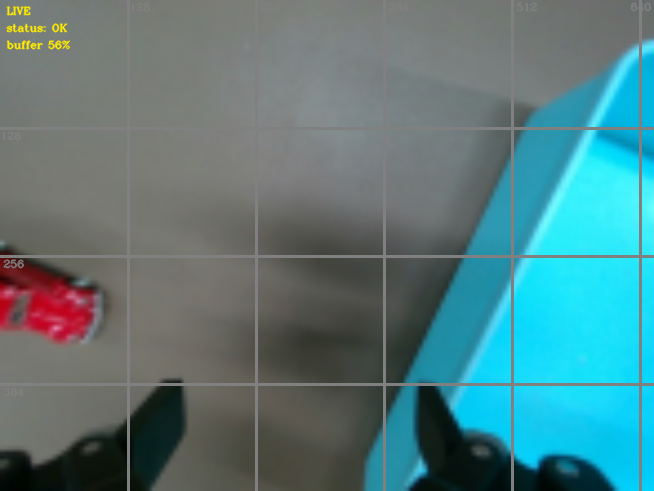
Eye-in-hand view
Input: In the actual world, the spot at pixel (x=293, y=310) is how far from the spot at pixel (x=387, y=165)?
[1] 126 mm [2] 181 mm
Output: 1
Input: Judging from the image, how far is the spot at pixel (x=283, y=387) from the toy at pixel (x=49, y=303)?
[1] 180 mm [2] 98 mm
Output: 1
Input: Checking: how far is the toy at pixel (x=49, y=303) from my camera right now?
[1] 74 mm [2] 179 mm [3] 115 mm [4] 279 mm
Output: 4
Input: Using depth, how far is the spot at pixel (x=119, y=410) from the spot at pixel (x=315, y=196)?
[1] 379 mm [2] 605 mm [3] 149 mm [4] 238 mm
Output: 4
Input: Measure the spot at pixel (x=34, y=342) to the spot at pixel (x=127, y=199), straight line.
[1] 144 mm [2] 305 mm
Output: 1
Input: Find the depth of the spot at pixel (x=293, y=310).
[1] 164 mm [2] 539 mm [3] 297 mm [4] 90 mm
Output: 3
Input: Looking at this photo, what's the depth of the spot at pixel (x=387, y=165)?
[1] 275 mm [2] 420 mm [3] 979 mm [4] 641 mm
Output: 1
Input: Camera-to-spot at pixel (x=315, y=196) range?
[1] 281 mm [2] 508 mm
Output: 1
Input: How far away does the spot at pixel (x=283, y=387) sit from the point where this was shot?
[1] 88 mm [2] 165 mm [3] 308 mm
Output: 3
